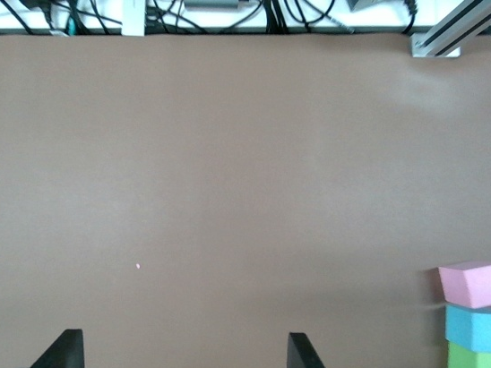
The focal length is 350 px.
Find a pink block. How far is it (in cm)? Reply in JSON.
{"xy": [467, 281], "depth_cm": 52.9}
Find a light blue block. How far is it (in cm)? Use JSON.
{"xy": [469, 326], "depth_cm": 53.2}
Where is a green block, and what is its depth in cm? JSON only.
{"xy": [469, 367], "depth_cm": 53.6}
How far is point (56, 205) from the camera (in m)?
0.588
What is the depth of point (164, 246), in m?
0.588
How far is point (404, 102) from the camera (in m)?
0.602
